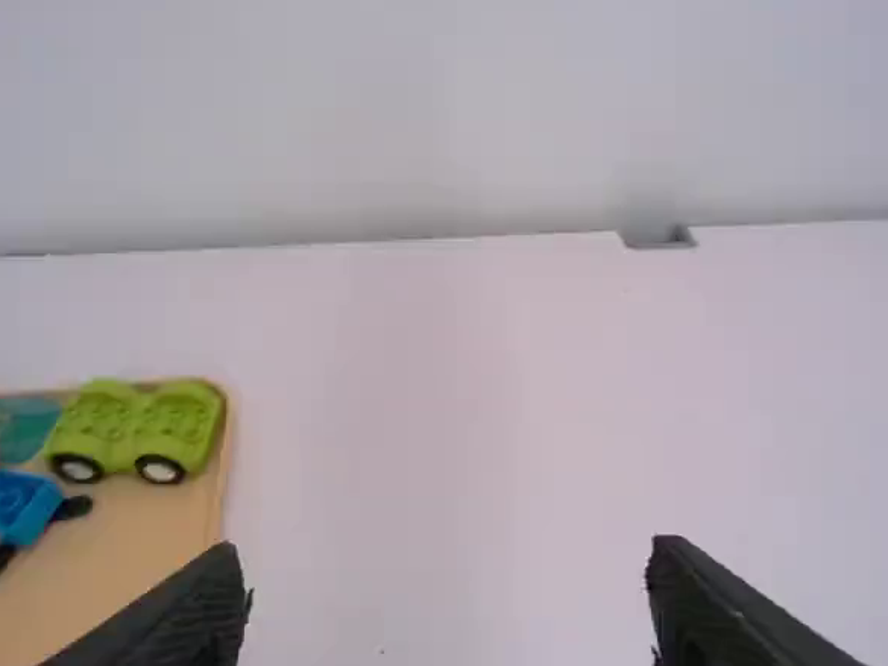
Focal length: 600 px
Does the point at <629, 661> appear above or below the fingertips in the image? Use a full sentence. In the image, the point at <629, 661> is below the fingertips.
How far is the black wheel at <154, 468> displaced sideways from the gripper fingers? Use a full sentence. For the fingers to line up with the black wheel at <154, 468>, the hand should shift 170 mm left.
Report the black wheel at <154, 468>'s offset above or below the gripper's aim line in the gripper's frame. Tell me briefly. Shift 137 mm down.
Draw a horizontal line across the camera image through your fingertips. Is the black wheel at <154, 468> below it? No.
